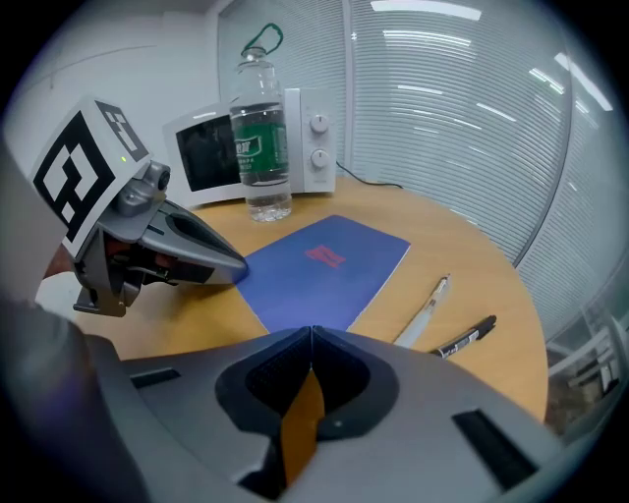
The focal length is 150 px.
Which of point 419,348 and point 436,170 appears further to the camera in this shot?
point 436,170

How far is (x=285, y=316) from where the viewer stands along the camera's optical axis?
12.2 cm

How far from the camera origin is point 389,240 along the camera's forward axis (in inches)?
8.44

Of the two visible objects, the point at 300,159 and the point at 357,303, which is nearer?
the point at 357,303

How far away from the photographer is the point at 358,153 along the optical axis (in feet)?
2.032

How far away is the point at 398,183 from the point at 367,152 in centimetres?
20.4

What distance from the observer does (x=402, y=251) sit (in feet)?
0.633

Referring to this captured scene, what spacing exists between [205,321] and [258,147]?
232 mm

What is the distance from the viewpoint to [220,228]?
10.08 inches

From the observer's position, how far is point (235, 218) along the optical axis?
288 millimetres

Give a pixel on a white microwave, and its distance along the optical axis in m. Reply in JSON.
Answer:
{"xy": [212, 147], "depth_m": 0.263}

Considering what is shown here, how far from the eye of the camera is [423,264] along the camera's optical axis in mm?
169

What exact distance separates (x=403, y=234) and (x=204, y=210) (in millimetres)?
472

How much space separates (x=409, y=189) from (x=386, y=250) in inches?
23.06

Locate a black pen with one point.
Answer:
(466,338)

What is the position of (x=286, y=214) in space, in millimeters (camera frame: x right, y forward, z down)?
(-54, 279, -73)

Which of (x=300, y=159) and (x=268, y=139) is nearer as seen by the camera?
(x=268, y=139)

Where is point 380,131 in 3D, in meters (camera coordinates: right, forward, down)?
(0.294, 0.518, -0.538)

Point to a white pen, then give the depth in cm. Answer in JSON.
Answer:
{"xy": [425, 312], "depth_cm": 11.1}

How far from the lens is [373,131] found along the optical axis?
533 millimetres
